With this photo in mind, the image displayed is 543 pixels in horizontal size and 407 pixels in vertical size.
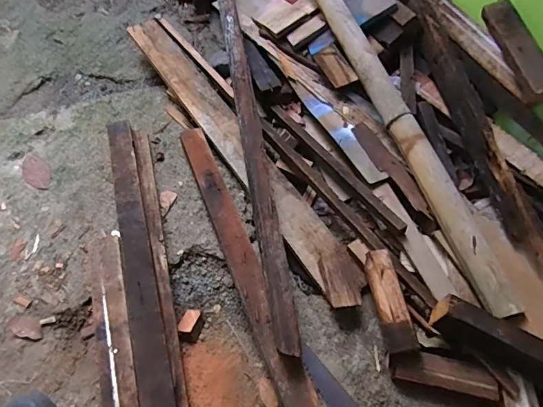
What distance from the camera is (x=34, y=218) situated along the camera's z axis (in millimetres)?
977

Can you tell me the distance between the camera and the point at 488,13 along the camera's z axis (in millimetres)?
1034

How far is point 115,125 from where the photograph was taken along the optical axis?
1.046 meters

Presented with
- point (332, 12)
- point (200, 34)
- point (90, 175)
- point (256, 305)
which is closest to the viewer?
point (256, 305)

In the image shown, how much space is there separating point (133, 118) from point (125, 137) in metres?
0.186

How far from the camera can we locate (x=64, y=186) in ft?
3.399

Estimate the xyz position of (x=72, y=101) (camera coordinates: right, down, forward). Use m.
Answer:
(-0.611, -0.315, 1.258)

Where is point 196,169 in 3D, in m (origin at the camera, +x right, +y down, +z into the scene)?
(-0.190, -0.087, 1.061)

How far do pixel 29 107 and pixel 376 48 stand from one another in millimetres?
1009

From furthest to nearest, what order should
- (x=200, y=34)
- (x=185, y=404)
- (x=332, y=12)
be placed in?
(x=200, y=34) → (x=332, y=12) → (x=185, y=404)

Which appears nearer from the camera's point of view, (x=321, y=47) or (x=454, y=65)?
(x=454, y=65)

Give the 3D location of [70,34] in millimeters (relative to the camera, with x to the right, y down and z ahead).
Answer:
(-708, -593, 1437)

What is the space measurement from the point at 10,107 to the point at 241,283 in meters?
0.924

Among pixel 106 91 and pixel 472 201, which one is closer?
pixel 472 201

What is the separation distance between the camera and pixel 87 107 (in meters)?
1.223

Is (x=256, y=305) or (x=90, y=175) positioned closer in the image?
(x=256, y=305)

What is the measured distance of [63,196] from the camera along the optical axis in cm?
102.3

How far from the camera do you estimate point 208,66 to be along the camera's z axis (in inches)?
48.94

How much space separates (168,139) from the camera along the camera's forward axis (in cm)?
114.6

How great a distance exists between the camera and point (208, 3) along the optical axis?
57.94 inches

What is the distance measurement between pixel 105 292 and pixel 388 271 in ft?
1.832

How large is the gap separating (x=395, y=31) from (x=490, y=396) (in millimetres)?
861

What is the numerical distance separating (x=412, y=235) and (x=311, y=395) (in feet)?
1.308
